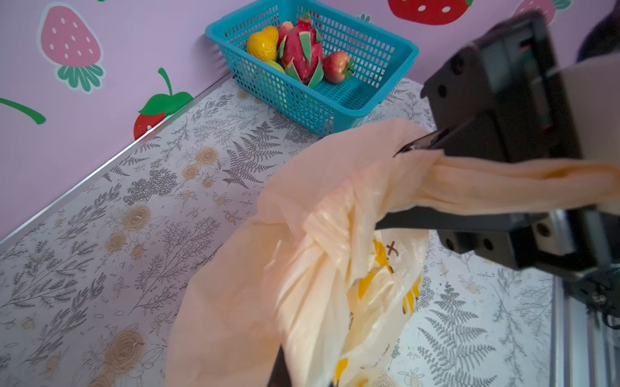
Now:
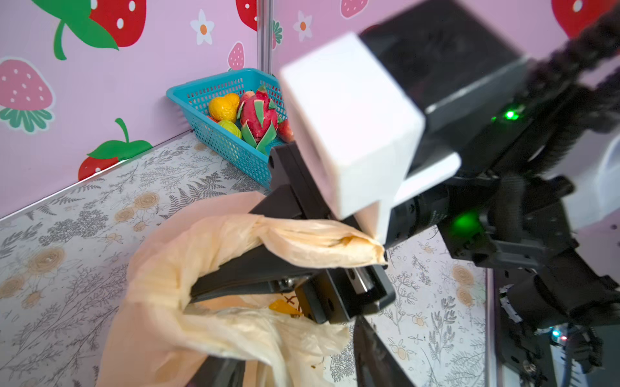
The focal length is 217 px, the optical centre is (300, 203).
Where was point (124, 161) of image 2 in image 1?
[170, 116]
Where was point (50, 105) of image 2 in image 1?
[99, 58]
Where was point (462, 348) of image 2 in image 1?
[530, 283]
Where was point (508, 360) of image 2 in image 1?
[577, 292]
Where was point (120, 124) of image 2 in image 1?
[163, 75]
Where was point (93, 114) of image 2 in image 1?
[137, 65]
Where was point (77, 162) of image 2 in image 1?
[132, 120]
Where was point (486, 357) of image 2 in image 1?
[553, 290]
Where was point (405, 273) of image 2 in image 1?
hidden
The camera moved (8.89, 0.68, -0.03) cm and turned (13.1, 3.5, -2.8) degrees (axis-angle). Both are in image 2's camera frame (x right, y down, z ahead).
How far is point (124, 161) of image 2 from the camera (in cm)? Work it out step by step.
Same point in image 1: (170, 116)
Lens distortion: small
Corrected for the turn = (170, 116) rotated by (-13.1, -3.5, 2.8) degrees = (164, 161)
Parallax in x = 164 - 124 = 40 px
Pixels from centre = 164 - 300 = -136 px
Depth = (focal length * move right - pixels from centre * move ahead) / parallax = (217 * 8.89 - (-136) * (-0.03)) / 40 = (1929.13 - 4.08) / 40 = 1925.05 / 40 = 48.1 cm
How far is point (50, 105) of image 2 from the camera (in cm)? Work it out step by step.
Same point in image 1: (99, 58)
Lens distortion: small, but non-square pixels can throw off triangulation
Estimated depth ≈ 35.6 cm
